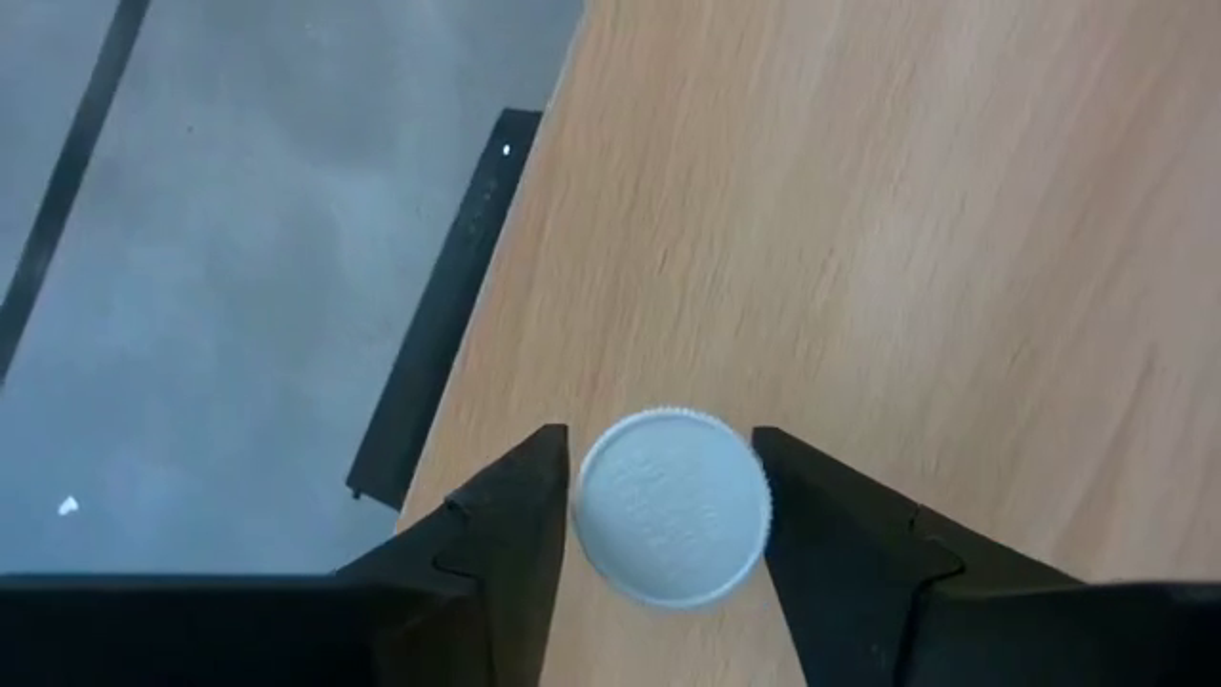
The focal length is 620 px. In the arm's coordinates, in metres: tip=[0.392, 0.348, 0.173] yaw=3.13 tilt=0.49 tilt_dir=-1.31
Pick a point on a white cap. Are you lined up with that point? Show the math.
White cap: at (672, 504)
Where the gripper would land: (671, 456)
Offset right in the picture ≈ 0.002 m
Offset up in the picture ≈ -0.004 m
Picture right, in the arm's axes = (cos(yaw), sin(yaw)) = (cos(3.13), sin(3.13)) = (-1.000, 0.012)
Picture up, in the arm's axes = (-sin(yaw), cos(yaw)) = (-0.012, -1.000)
Move = offset right * picture right + offset up * picture up = 0.002 * (-1.000, 0.012) + (-0.004) * (-0.012, -1.000) = (-0.002, 0.004) m
Target = tip + move = (0.392, 0.348) + (-0.002, 0.004) = (0.390, 0.352) m
Distance to move = sqrt((-0.002)^2 + 0.004^2) = 0.004 m
Lined up (within 0.02 m)? 0.004 < 0.02, so yes
